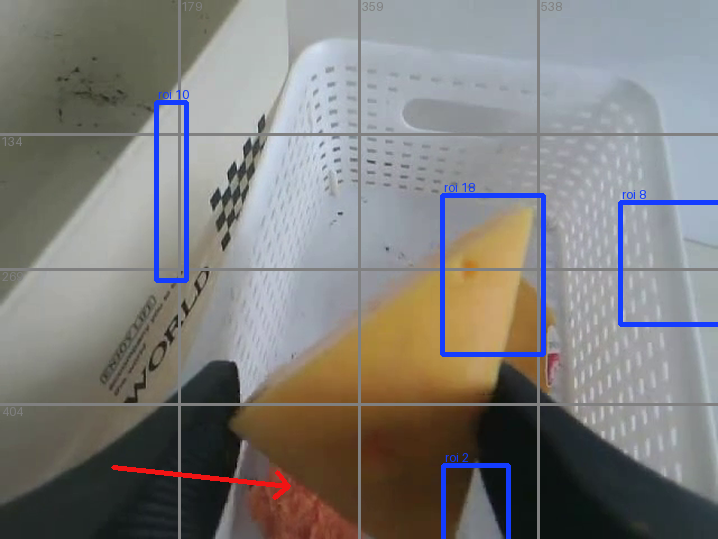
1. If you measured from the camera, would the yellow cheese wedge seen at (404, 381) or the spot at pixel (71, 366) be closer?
The yellow cheese wedge seen at (404, 381).
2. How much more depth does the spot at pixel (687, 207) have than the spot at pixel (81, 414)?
12.5 centimetres.
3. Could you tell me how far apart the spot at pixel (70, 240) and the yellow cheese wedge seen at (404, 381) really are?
7.5 centimetres.
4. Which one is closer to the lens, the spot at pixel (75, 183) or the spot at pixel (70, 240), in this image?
The spot at pixel (70, 240).
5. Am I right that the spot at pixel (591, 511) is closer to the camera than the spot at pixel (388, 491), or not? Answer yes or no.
Yes.
